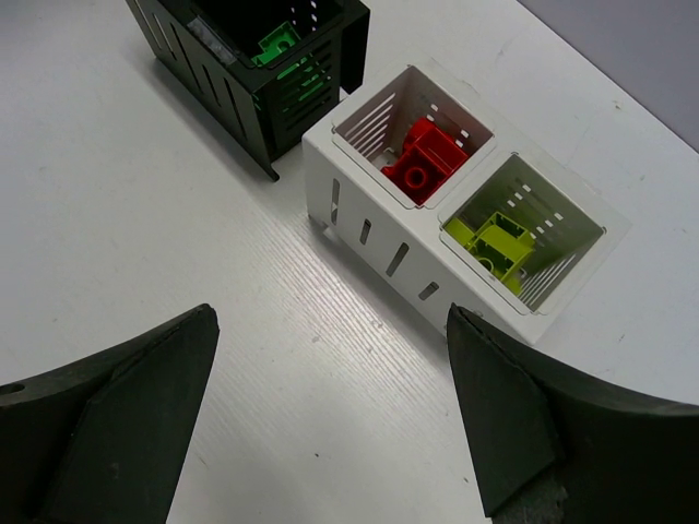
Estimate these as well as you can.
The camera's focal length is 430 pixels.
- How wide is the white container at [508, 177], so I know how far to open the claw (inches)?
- 7.2 inches wide.
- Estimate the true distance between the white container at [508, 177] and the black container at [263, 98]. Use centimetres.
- approx 17.8 centimetres
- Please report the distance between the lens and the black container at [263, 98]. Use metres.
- 0.296 metres, roughly.
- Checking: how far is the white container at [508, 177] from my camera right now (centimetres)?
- Approximately 29.4 centimetres.
